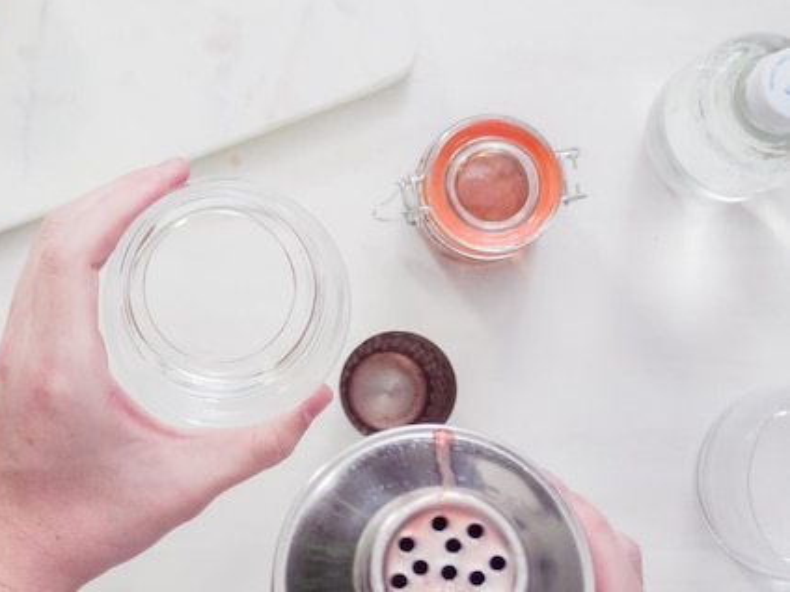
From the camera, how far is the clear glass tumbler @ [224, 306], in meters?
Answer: 0.58 metres
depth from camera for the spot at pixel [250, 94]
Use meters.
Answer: 0.60 metres
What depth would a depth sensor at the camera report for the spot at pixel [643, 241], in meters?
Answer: 0.60 metres
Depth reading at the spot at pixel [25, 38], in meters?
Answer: 0.61 metres
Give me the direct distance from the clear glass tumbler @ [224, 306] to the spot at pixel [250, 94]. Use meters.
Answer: 0.08 metres
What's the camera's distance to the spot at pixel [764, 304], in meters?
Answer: 0.59 metres
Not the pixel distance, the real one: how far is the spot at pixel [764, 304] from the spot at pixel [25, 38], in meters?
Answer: 0.29 metres
